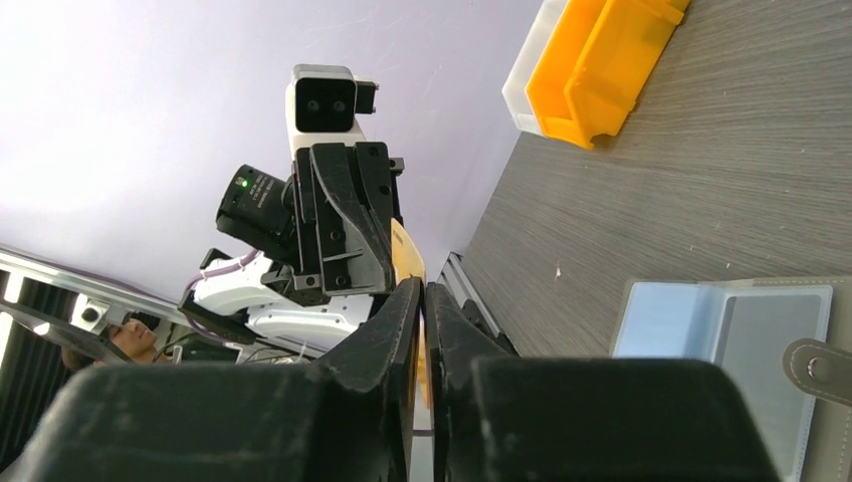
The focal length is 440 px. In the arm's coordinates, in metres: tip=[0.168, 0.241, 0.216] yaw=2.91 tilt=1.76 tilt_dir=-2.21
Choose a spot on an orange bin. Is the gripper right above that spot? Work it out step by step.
Orange bin: at (611, 35)
Going straight down, the gripper lands at: (820, 457)
Offset right in the picture ≈ 0.151 m (as if seen from straight overhead; perspective puts the point's pixel left of the landing spot)
Offset up in the picture ≈ 0.330 m
Picture right, in the arm's axes = (cos(yaw), sin(yaw)) = (cos(2.91), sin(2.91)) = (-0.973, 0.230)
Picture up, in the arm's axes = (-sin(yaw), cos(yaw)) = (-0.230, -0.973)
Move = offset right * picture right + offset up * picture up = 0.151 * (-0.973, 0.230) + 0.330 * (-0.230, -0.973) = (-0.223, -0.286) m
New position = tip + move = (0.168, 0.241) + (-0.223, -0.286) = (-0.055, -0.045) m
Length of the move = sqrt((-0.223)^2 + (-0.286)^2) = 0.363 m
Lined up (within 0.02 m)? 0.363 >= 0.02, so no
